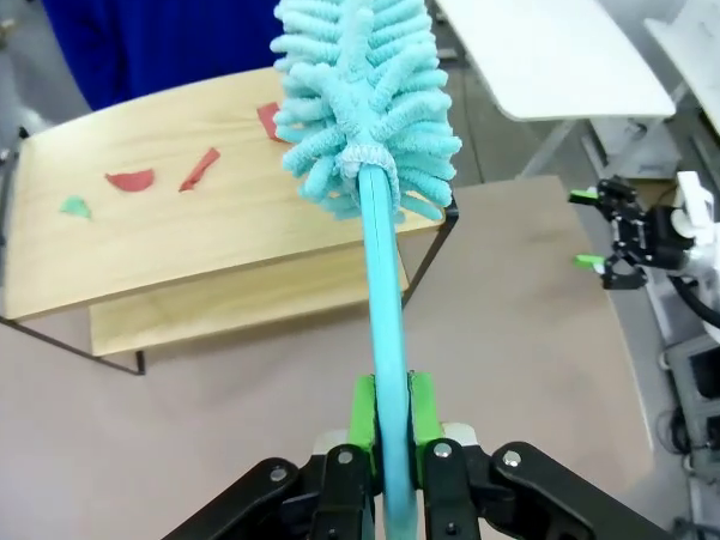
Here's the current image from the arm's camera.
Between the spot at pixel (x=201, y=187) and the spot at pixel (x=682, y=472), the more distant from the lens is the spot at pixel (x=682, y=472).
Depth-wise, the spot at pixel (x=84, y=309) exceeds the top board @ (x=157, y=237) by 30.5 cm.
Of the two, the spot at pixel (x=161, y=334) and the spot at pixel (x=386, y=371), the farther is the spot at pixel (x=161, y=334).
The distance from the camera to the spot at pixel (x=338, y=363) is 63.8 cm.
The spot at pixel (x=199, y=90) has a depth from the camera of 37.6 cm.
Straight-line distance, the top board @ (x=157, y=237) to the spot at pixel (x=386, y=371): 26.7 cm.
